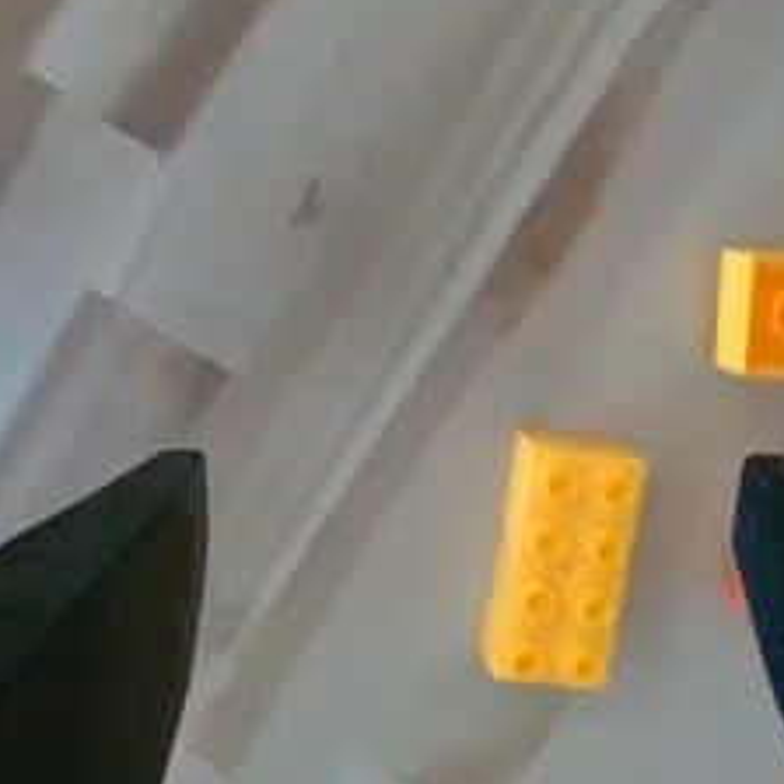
Prompt: Work out how far the yellow block @ column 579, row 477 is from the camera's viewpoint. Answer in a sentence.
Response: The yellow block @ column 579, row 477 is at a depth of 12 in.

Prompt: Work out how long the yellow block @ column 579, row 477 is. Answer in a sentence.
Response: Lengthwise, the yellow block @ column 579, row 477 comes in at around 3 in.

Prompt: More than 2.9 in wide: is that true of the yellow block @ column 579, row 477? (yes/no)
Response: no

